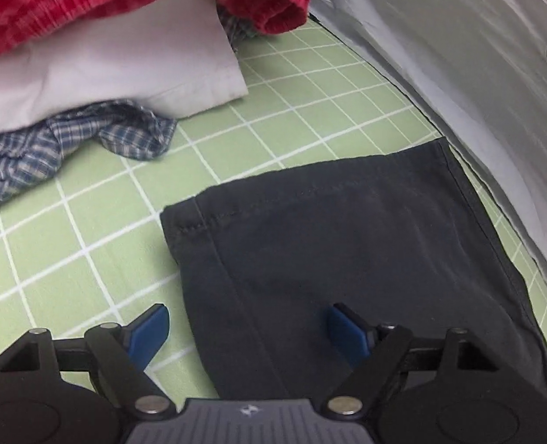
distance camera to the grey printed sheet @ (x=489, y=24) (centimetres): 22.3
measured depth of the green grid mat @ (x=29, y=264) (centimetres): 15.8
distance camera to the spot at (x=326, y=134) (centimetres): 26.5
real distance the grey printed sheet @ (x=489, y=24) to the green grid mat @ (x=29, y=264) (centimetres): 43.4
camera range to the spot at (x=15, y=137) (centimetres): 17.3
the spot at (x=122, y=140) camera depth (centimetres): 20.5
